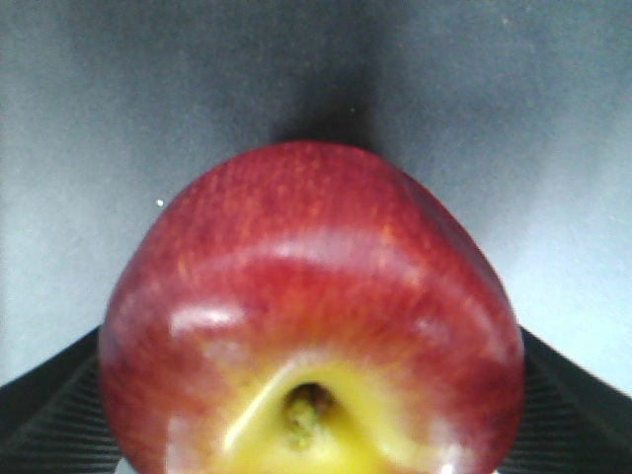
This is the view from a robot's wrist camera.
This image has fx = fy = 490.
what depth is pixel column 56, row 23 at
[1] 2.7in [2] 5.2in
[2]
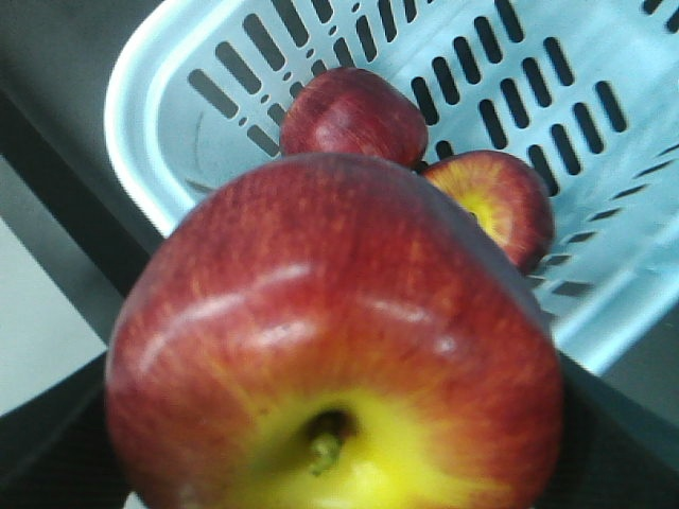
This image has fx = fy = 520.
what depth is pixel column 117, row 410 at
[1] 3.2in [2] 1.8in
[1]
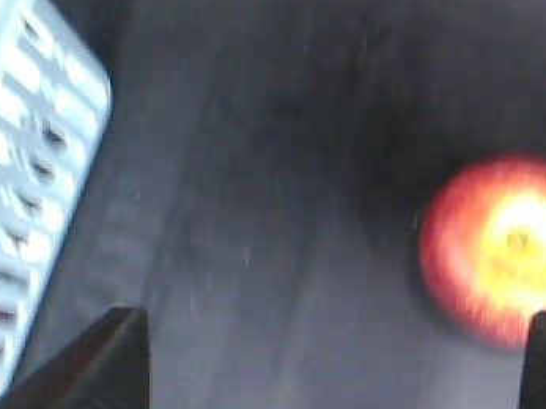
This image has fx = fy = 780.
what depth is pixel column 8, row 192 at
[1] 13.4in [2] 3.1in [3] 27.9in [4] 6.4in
[1]
